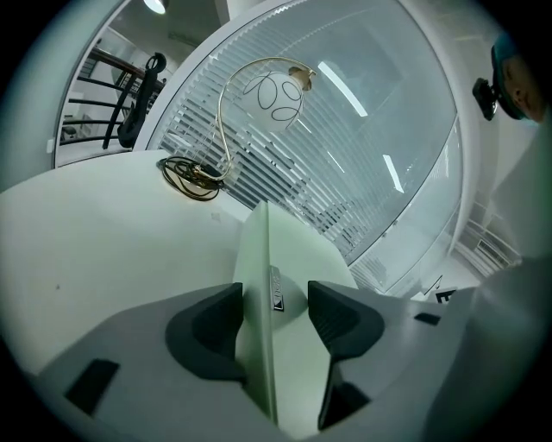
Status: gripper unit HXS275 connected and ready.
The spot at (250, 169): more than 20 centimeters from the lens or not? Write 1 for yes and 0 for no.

1

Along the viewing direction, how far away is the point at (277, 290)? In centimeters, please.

8.5 centimeters

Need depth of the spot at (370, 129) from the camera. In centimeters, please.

35.6 centimeters

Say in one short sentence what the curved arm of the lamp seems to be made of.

It seems to be made of gold-coloured metal.

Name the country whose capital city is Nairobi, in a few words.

Kenya

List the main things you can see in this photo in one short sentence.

There is a pale green object between dark gripper fingers, a white table, a lamp with a curved gold-coloured arm, a coiled dark cable, a glass panel with stripes, and part of a person.

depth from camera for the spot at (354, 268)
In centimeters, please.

69.3 centimeters

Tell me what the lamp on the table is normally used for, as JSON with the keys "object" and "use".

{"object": "lamp", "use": "giving light"}

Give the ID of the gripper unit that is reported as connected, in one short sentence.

The connected gripper unit is HXS275.

